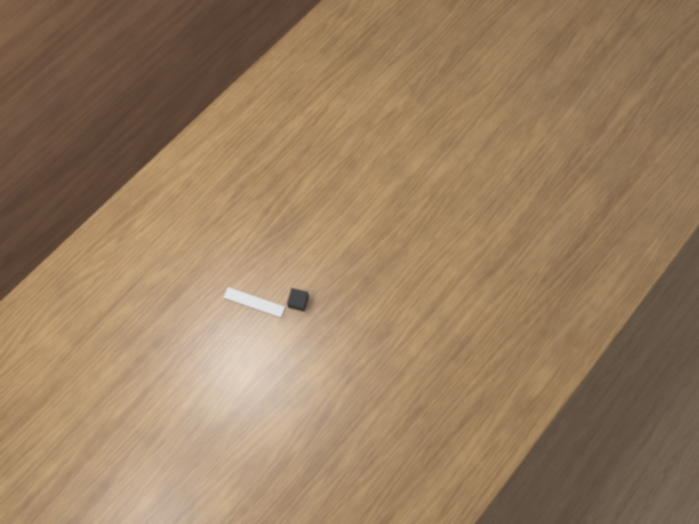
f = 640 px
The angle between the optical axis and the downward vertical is 19°.
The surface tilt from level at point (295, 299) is 1°.
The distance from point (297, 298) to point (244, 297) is 7.8 cm.
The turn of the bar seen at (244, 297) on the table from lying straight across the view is 20°.
